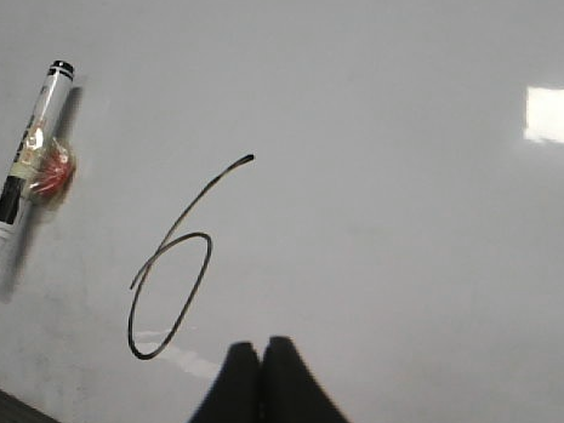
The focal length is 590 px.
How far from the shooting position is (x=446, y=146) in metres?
0.261

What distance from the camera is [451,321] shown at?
0.235m

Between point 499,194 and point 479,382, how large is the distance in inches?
2.94

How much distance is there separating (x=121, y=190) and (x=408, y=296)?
182 millimetres

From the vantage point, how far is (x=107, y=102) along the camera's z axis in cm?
37.9

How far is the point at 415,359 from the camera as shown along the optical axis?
23.6 cm

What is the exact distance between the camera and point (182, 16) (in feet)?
1.239

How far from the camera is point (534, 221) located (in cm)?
23.4

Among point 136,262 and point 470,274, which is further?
point 136,262

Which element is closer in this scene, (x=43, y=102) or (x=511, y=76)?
(x=511, y=76)

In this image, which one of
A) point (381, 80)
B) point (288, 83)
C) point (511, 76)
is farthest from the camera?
point (288, 83)

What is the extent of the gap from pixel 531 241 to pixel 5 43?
407 millimetres

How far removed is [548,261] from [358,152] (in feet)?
0.313

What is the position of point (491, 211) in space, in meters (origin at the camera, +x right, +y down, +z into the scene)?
(0.084, 0.000, 0.243)

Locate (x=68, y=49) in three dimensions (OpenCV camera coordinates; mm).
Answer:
(-151, -115, 419)

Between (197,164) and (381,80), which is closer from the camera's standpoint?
(381,80)

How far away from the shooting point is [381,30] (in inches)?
11.78

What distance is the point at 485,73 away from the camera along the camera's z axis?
265 mm

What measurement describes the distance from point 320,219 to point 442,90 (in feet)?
0.261

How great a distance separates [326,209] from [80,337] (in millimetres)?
154

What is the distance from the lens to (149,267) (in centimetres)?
31.4

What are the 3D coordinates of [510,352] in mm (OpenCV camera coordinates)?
(84, 52, 222)

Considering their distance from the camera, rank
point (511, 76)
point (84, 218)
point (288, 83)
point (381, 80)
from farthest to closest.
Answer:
point (84, 218) → point (288, 83) → point (381, 80) → point (511, 76)
